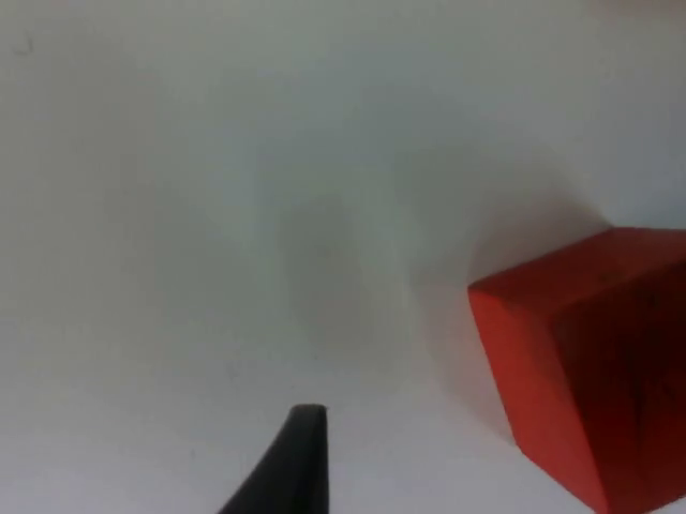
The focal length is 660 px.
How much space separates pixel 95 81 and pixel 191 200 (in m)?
0.037

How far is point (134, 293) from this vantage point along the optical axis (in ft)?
0.554

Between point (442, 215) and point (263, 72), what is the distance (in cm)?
6.1

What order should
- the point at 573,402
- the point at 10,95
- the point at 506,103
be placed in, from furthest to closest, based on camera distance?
the point at 506,103 > the point at 10,95 > the point at 573,402

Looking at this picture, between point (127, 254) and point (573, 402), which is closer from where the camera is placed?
point (573, 402)

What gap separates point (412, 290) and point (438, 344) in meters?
0.017

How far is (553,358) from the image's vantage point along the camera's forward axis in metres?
0.138

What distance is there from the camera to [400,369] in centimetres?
18.1

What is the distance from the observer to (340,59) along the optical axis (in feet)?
0.572

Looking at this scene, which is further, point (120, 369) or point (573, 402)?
point (120, 369)

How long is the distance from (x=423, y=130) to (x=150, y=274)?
82 mm

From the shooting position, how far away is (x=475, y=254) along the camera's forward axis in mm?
183

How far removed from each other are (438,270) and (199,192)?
0.222ft

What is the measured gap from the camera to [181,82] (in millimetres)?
168

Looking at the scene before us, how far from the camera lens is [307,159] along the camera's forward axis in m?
0.174

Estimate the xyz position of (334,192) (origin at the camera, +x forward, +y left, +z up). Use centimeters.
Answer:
(17.6, 0.3, 2.1)

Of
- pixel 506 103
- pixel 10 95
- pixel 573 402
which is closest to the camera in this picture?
pixel 573 402

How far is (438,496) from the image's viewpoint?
0.185 metres

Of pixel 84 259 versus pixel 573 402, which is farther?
pixel 84 259

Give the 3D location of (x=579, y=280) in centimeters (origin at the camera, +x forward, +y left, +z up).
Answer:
(15.1, -5.3, -0.3)

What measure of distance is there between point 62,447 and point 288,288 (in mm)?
69

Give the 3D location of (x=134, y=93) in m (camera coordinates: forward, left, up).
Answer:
(0.167, 0.053, 0.044)

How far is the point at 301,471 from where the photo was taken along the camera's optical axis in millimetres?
91
